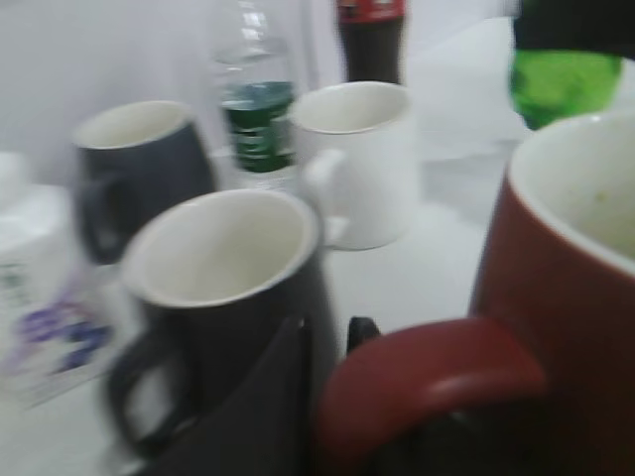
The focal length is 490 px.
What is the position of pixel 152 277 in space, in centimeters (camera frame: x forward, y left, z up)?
(20.4, 6.9, -2.3)

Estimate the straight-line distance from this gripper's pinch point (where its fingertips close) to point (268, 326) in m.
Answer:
0.072

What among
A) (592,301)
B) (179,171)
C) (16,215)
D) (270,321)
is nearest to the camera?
(592,301)

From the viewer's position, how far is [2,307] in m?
0.219

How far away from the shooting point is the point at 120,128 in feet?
1.170

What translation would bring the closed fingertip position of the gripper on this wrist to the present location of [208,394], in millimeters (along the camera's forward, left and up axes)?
(77, 46, -34)

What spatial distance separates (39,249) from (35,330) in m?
0.042

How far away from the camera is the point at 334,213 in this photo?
299 millimetres

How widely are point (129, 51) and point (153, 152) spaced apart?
13.6 cm

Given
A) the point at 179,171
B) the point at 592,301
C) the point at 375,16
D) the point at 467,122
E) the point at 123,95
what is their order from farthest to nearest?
the point at 467,122, the point at 123,95, the point at 375,16, the point at 179,171, the point at 592,301

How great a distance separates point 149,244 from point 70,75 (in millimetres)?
228

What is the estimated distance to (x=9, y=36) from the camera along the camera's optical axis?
0.339 meters

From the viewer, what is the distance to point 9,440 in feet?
0.776

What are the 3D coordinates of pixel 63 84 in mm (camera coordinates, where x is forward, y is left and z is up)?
(372, 192, 104)

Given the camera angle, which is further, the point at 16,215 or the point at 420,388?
the point at 16,215

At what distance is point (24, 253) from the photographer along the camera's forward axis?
0.214 metres

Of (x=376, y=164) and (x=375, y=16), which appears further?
(x=375, y=16)

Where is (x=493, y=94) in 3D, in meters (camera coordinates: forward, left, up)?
(0.496, -0.178, 0.128)

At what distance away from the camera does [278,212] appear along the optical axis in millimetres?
228

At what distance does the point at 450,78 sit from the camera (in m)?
0.541

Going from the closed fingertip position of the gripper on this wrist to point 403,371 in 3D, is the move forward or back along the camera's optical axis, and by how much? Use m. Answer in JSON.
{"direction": "back", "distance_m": 0.051}

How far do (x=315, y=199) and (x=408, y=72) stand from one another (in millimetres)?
366

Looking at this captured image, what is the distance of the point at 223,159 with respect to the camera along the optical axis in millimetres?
441

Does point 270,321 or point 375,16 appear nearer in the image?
point 270,321

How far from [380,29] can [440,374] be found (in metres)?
0.344

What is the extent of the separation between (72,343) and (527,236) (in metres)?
0.237

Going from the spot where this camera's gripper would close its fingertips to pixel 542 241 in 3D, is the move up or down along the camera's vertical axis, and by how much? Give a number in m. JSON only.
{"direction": "up", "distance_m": 0.032}
